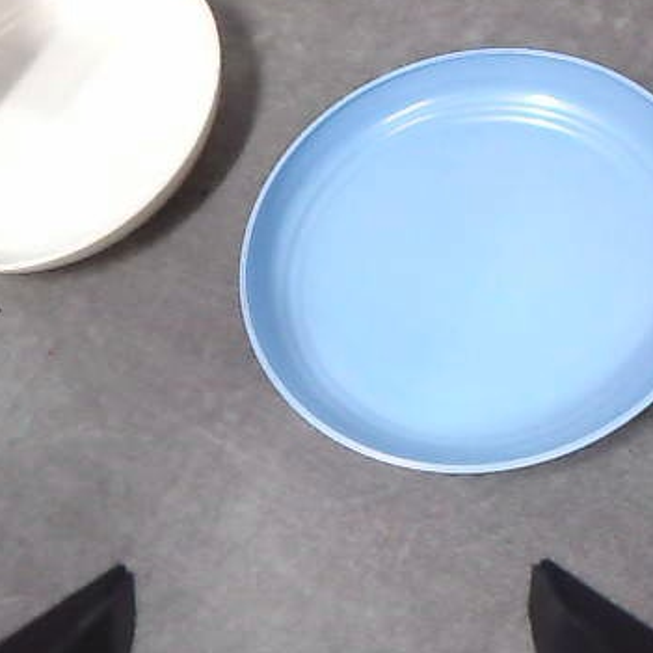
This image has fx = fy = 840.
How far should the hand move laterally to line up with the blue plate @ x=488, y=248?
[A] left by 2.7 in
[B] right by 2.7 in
B

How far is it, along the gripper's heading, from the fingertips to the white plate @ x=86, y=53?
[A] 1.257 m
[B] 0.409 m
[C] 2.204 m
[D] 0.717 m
B

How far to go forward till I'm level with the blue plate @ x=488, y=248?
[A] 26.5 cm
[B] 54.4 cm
A

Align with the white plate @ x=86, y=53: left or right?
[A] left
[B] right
A

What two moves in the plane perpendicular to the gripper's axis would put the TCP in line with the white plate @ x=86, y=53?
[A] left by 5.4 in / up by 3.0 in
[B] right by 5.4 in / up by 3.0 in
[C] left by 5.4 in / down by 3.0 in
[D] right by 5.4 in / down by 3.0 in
A

